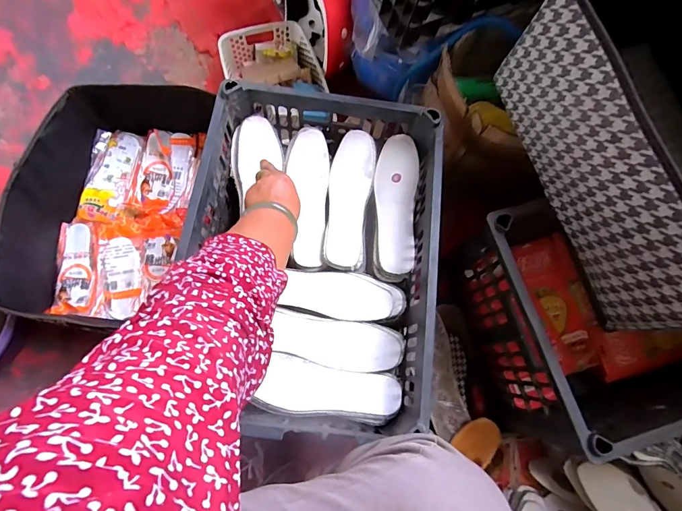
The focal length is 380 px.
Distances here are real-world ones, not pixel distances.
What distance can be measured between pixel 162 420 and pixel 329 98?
538mm

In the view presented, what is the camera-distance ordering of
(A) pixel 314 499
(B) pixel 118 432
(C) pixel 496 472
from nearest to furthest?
1. (B) pixel 118 432
2. (A) pixel 314 499
3. (C) pixel 496 472

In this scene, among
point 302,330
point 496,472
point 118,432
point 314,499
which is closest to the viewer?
point 118,432

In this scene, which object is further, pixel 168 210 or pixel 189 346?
pixel 168 210

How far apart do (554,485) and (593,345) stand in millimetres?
259

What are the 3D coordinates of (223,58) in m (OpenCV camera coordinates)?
(-0.258, -0.430, 0.831)

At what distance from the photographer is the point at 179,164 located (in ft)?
2.535

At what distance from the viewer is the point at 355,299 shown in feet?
1.909

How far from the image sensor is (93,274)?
69.6 centimetres

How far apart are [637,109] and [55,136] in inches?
32.98

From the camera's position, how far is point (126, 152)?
76.6 cm

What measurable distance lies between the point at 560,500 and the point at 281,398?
549 millimetres

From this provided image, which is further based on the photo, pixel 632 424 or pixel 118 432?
pixel 632 424

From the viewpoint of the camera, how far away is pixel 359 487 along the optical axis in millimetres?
302

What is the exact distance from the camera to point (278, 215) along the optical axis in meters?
0.486

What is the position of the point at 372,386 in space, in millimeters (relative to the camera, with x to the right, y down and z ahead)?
(43, 185, 540)

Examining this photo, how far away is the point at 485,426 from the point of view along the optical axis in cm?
66.3

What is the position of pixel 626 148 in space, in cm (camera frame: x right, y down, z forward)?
(30.2, -11.3, 41.1)

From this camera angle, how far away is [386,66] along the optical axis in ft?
2.424

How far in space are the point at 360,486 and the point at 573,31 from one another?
516 millimetres

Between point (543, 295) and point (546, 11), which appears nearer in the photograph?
point (546, 11)

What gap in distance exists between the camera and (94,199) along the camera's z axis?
0.737 m

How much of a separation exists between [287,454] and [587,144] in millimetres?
672
